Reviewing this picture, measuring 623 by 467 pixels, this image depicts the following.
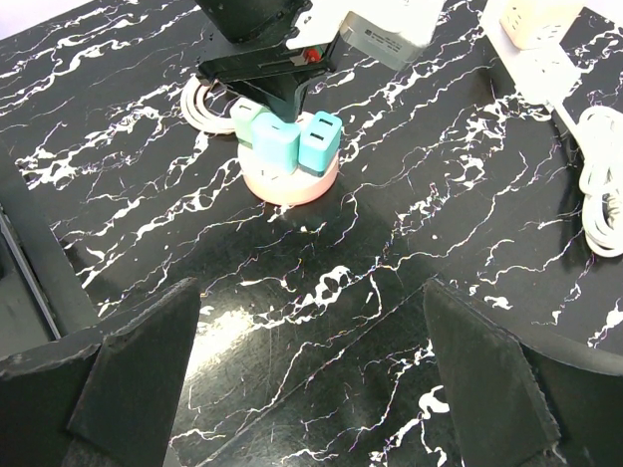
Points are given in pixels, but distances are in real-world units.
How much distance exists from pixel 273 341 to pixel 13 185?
1.085 feet

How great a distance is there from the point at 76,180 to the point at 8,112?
0.15 m

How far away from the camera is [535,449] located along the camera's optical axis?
74 mm

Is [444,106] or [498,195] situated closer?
[498,195]

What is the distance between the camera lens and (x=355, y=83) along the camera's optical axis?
1.534 feet

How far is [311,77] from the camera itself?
9.73 inches

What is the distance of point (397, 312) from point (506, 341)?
261 millimetres

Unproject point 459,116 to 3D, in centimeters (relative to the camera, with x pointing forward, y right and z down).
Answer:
(44.0, 16.7, -13.2)

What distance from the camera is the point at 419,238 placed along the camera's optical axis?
0.37m

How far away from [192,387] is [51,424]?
273mm

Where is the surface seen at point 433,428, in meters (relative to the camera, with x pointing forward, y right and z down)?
(0.299, 0.095, 0.152)

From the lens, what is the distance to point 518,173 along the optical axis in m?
0.40

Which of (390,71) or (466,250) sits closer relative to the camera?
(466,250)

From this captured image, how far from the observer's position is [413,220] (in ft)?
1.25

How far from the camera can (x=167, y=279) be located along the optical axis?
36.1 centimetres

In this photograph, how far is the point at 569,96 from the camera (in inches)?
17.79

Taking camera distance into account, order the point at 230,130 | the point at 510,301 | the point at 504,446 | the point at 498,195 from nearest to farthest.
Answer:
1. the point at 504,446
2. the point at 510,301
3. the point at 498,195
4. the point at 230,130

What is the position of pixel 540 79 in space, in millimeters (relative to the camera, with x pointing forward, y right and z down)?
(430, 255, -172)

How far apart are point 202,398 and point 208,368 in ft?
0.08

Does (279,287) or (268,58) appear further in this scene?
(279,287)

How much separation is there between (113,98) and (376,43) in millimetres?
388

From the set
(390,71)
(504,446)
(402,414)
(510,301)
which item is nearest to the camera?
(504,446)

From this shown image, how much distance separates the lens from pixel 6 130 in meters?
0.45
